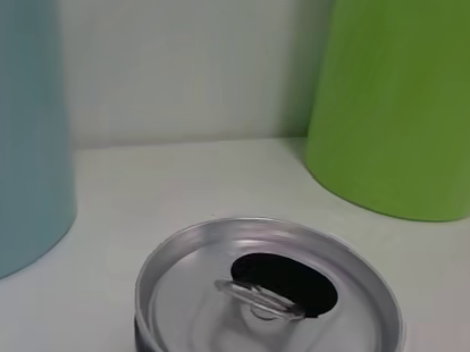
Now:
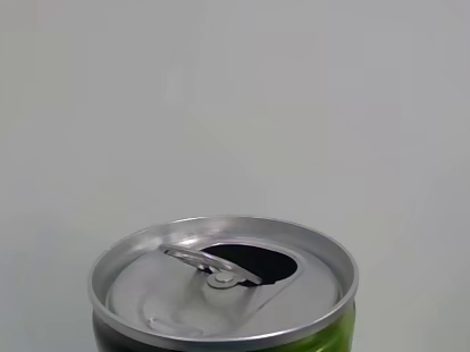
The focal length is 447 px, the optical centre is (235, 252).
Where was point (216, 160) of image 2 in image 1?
out of view
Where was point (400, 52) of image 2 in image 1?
out of view
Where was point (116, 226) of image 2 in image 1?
out of view
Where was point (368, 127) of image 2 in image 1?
out of view
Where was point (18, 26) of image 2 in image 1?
out of view
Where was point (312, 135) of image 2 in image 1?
out of view
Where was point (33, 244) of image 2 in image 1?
out of view
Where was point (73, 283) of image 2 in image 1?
out of view
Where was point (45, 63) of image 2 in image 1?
out of view
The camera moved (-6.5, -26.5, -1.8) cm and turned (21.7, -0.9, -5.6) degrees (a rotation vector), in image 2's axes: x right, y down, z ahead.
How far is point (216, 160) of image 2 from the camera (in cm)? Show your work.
In image 1: out of view, so can't triangulate
Depth by eye ≈ 25.9 cm
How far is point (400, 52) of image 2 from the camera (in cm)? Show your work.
In image 1: out of view, so can't triangulate
Depth by eye ≈ 26.7 cm
